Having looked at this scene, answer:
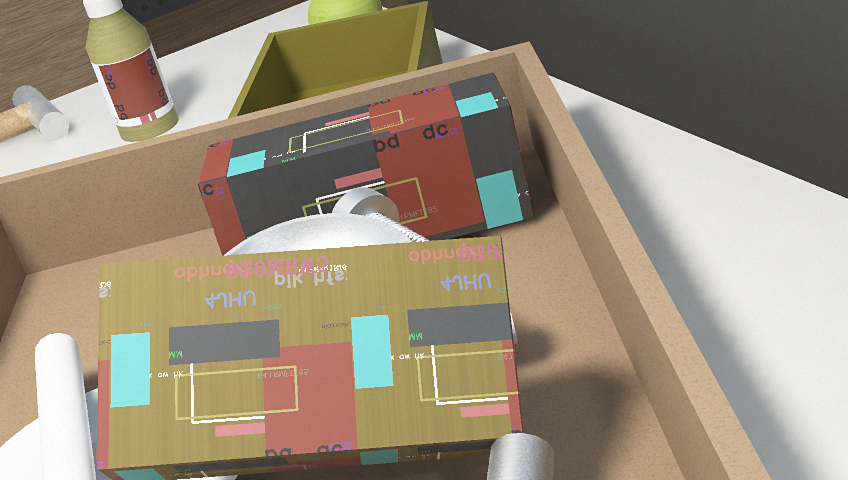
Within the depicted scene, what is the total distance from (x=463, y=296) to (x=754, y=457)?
145 millimetres

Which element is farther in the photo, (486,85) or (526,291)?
(486,85)

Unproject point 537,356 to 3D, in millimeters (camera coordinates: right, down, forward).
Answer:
(60, 61, 618)

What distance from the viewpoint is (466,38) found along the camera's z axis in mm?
1242

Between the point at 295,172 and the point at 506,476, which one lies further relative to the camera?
the point at 295,172

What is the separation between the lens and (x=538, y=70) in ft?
2.498

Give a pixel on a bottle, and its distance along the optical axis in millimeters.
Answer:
[128, 72], 994 millimeters

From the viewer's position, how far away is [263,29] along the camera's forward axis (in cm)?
121.7

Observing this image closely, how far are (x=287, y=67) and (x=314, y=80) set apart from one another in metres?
0.026

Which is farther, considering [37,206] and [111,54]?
[111,54]

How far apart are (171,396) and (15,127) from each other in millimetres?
686

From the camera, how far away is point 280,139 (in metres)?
0.747

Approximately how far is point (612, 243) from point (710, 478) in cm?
14.4

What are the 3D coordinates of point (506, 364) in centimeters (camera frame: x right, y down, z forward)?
(3.5, 5.3, 49.6)

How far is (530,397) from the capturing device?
1.935ft

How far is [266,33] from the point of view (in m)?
1.203

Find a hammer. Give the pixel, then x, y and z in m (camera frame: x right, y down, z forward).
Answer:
[32, 116], at (-0.361, -0.114, 1.083)

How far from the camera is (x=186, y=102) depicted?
1081 millimetres

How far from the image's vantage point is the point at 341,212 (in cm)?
64.6
